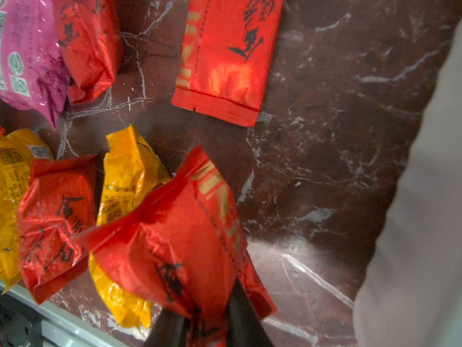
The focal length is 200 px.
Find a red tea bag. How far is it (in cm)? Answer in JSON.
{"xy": [231, 29], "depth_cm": 10.2}
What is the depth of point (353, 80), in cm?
10.0
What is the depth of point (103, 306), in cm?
19.6
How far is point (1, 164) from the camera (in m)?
0.137
